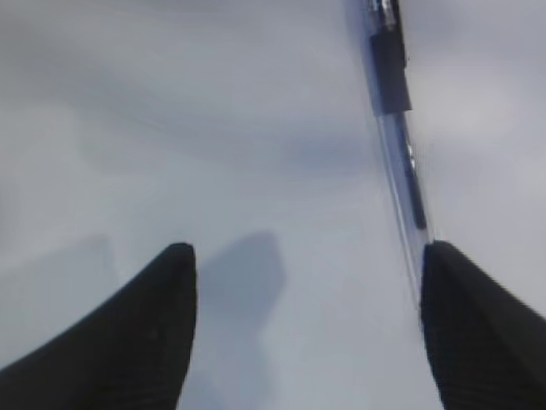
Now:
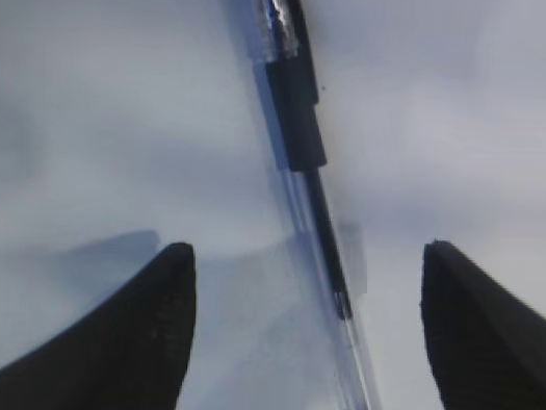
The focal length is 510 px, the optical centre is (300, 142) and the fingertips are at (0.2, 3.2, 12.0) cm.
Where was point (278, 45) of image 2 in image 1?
[380, 22]
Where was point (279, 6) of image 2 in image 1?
out of view
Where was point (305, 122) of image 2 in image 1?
[396, 79]
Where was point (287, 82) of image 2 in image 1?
[386, 49]
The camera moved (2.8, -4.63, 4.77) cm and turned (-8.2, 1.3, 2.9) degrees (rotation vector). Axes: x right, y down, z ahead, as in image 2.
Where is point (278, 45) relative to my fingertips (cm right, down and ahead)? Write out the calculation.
Match in image 1: (380, 22)
Lens distortion: small
Corrected for the turn = (380, 22) rotated by (8.2, -1.3, -2.9) degrees = (363, -62)
Disparity in y = -62 − 45 = -107 px
Pixels from centre = -62 − 142 = -204 px
Depth = (focal length × move down − pixels from centre × move ahead) / disparity = (510 × (-4.63) − (-204) × 4.77) / (-107) = (-2361.3 − (-973.08)) / (-107) = -1388.22 / (-107) = 13.0 cm
Right of the camera = (x − centre x) × depth / focal length = (278 − 300) × 13.0 / 510 = -0.6 cm
Down from the camera = (y − centre y) × depth / focal length = (45 − 142) × 13.0 / 510 = -2.5 cm
Offset = (right, down, depth) − fingertips = (-0.6, -2.5, 13.0) − (0.2, 3.2, 12.0) = (-0.8, -5.7, 1.0) cm
Between the fingers? no
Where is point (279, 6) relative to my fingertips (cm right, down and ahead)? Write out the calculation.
Match in image 1: out of view, so can't triangulate
Estimated depth ≈ 13.1 cm
Right of the camera = (x − centre x) × depth / focal length = (279 − 300) × 13.1 / 510 = -0.5 cm
Down from the camera = (y − centre y) × depth / focal length = (6 − 142) × 13.1 / 510 = -3.5 cm
Offset = (right, down, depth) − fingertips = (-0.5, -3.5, 13.1) − (0.2, 3.2, 12.0) = (-0.7, -6.7, 1.1) cm
Between the fingers? no
